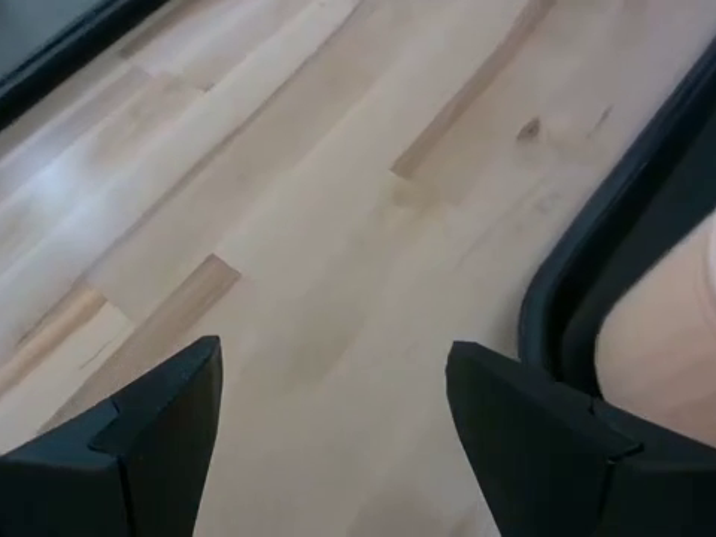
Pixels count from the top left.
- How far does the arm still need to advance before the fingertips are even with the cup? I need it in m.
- The remaining forward travel before the fingers are even with the cup is 0.024 m.
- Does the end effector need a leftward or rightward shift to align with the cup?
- To center on the cup, the arm must translate right.
